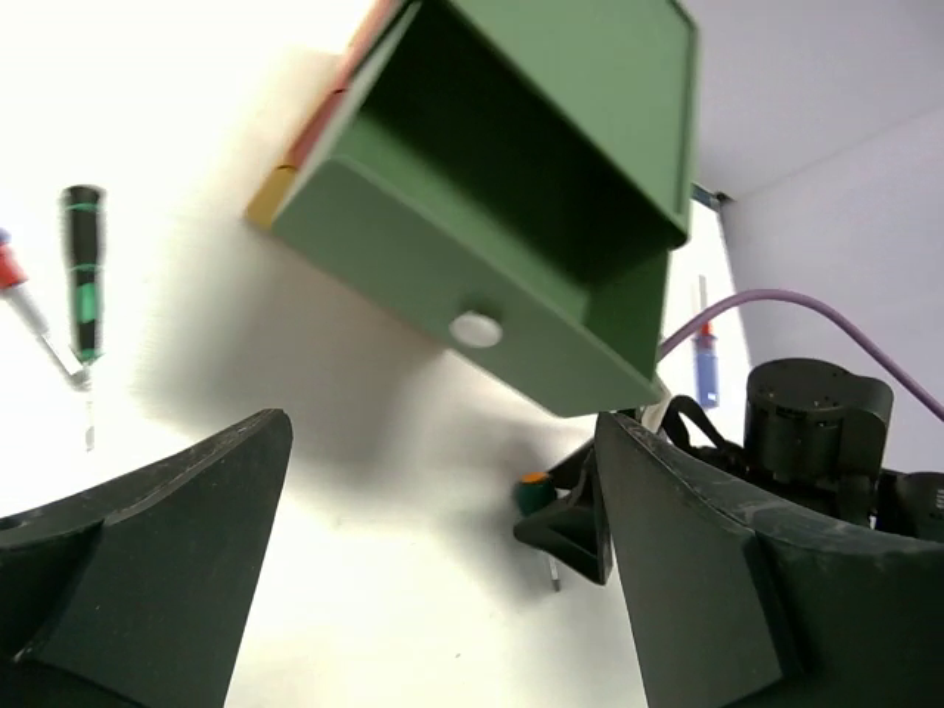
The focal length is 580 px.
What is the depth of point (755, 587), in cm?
6.8
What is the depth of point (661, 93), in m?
0.344
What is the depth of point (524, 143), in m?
0.347
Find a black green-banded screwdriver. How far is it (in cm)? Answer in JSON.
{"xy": [83, 282], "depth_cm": 31.3}
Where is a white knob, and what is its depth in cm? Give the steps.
Location: (475, 329)
Edges: (451, 323), (500, 339)
Apparent size = sqrt((500 - 451)^2 + (339 - 323)^2) = 52 px
Real size ≈ 2.3 cm
Distance = focal length * real size / apparent size = 580 * 2.3 / 52 = 25.7 cm
